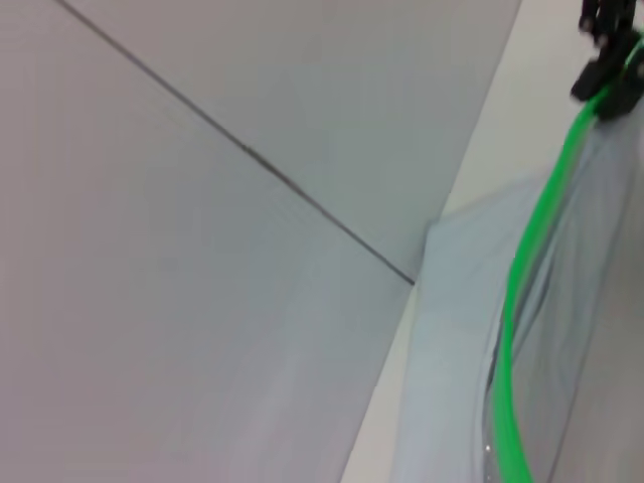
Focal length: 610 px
Operator: Give the depth of pixel 142,446 relative to the camera.
Options: 158 millimeters | 235 millimeters | 106 millimeters | 351 millimeters
Robot: 351 millimeters
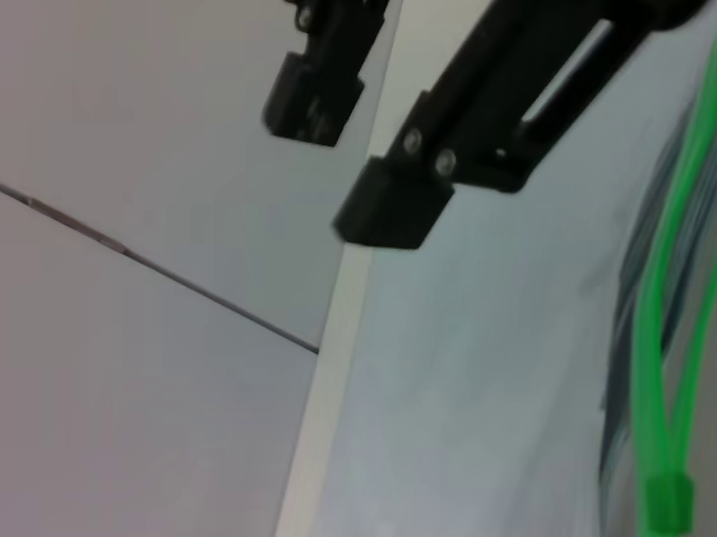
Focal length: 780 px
Operator: Give the depth of pixel 318,495 relative to the camera.
Options: 815 millimeters | 395 millimeters
Robot: 395 millimeters
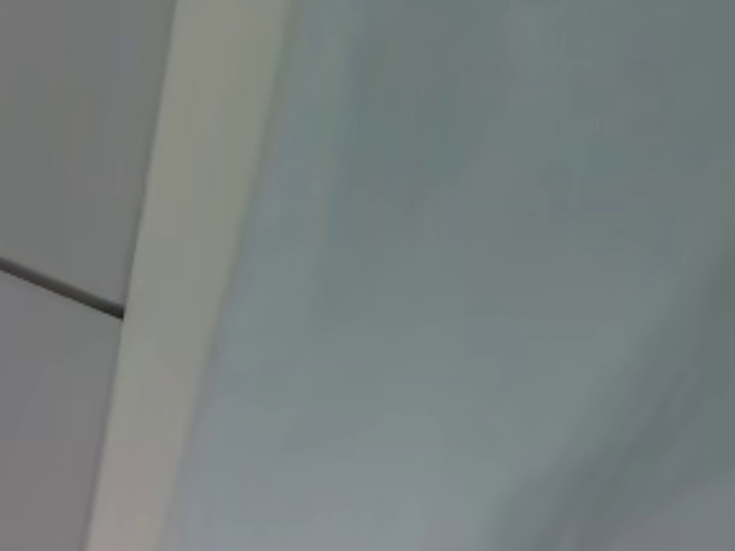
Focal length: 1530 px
Operator: Give the depth of the bag at 632,185 relative to the camera.
Options: 332 millimeters | 32 millimeters | 153 millimeters | 70 millimeters
Robot: 332 millimeters
